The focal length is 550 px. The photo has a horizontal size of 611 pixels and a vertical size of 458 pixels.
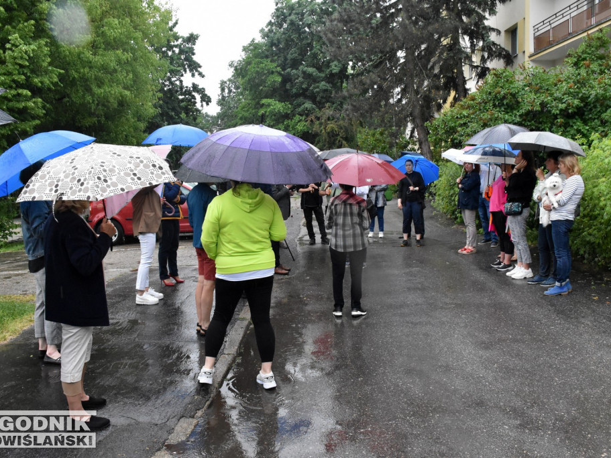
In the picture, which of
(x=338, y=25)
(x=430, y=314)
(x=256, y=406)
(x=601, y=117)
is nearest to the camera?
(x=256, y=406)

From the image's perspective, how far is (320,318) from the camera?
6619 mm

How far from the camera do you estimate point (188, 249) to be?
12808mm

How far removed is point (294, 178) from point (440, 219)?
1218 cm

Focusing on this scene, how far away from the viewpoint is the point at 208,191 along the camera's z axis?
241 inches

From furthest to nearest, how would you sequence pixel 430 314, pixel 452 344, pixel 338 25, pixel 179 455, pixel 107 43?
pixel 338 25
pixel 107 43
pixel 430 314
pixel 452 344
pixel 179 455

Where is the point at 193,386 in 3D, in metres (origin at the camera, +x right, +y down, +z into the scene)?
(-0.95, 1.34, 4.65)

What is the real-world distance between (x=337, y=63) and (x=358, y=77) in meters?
10.4

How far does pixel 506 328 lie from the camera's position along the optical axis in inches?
232

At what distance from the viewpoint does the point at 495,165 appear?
10303 mm

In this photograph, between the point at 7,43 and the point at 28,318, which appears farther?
the point at 7,43

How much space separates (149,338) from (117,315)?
118cm

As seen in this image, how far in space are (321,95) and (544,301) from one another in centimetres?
3486

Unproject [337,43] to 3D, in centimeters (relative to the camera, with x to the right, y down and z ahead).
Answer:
(148, -868, 2584)

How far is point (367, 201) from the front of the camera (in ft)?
22.6

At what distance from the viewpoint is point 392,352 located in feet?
17.5

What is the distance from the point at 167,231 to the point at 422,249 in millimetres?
5333

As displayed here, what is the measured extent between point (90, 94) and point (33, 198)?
1811 cm

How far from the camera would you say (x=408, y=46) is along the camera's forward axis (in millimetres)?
24111

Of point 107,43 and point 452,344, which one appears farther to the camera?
point 107,43

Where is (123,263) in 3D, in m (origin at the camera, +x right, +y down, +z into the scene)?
(-3.73, 0.70, 11.20)

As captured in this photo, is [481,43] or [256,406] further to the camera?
[481,43]

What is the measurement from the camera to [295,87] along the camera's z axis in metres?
40.7
